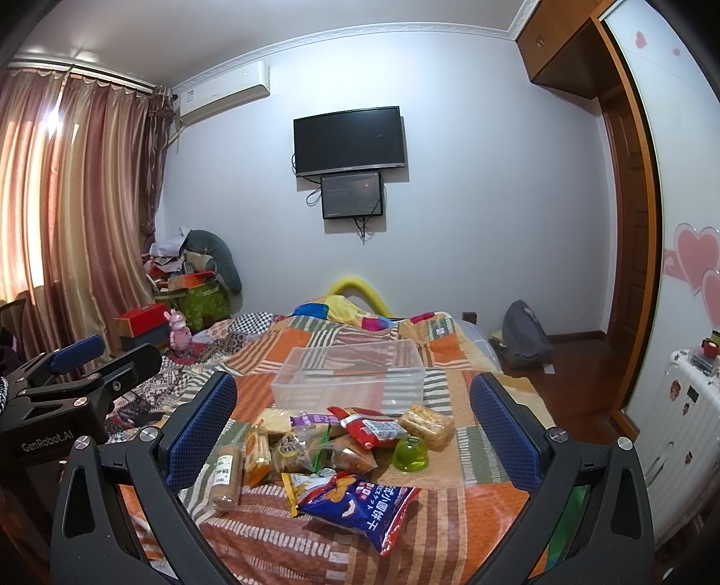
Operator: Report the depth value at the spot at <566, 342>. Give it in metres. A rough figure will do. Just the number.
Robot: 1.7
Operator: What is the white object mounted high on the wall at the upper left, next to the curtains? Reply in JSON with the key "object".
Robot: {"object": "air conditioner"}
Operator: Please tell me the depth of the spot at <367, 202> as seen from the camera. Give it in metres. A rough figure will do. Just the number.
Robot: 1.7
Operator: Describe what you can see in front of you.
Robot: I see a bedroom where packaged snacks and a clear plastic box sit on a bed with a striped, patterned cover, between my gripper's jaws, with a wall-mounted screen, curtains and a white suitcase around it.
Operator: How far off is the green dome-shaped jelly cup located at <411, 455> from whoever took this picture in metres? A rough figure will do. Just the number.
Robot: 0.3
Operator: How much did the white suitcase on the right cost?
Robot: Can't tell from the photo.
